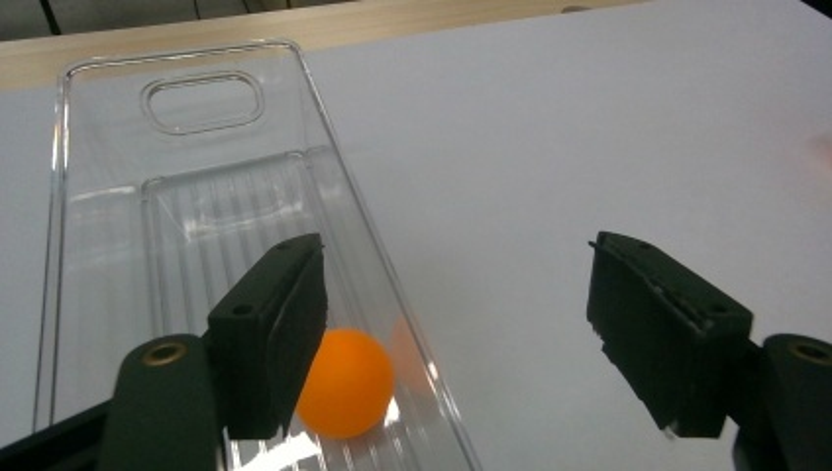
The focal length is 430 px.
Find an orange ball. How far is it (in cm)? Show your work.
Location: (350, 383)
Edges: (330, 436), (368, 337)
Span in the image = √((368 − 330)² + (436 − 337)²) = 106 px
Actual span ≈ 3.9 cm
Depth = focal length × actual span ÷ span in the image = 430 × 3.9 ÷ 106 = 15.8 cm
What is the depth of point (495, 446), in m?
0.181
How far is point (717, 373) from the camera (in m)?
0.066
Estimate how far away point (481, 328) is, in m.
0.212
